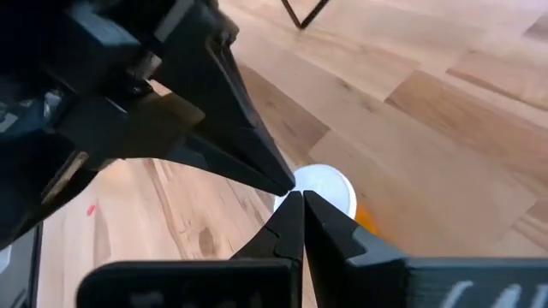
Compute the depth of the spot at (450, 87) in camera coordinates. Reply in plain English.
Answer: Looking through the camera, the spot at (450, 87) is about 20.4 centimeters away.
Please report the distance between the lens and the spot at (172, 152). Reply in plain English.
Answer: The spot at (172, 152) is at a depth of 13.4 centimeters.
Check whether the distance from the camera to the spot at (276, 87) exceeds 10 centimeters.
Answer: yes
